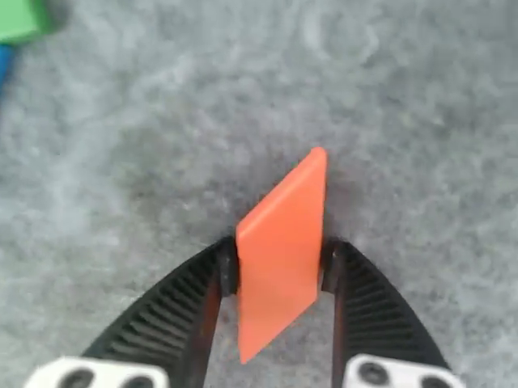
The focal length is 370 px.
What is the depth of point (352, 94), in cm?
10.7
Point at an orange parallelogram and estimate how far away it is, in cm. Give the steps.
Pixel: (282, 242)
Opposite edges: (237, 251), (320, 257)
Size in the image = √((320 - 237)² + (257 - 251)²) = 83 px
Real size ≈ 2.6 cm
Distance from the camera = focal length · real size / size in the image = 370 · 2.6 / 83 = 11.6 cm
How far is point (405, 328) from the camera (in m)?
0.087
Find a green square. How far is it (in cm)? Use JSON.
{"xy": [20, 20], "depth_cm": 8.8}
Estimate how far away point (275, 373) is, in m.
0.138
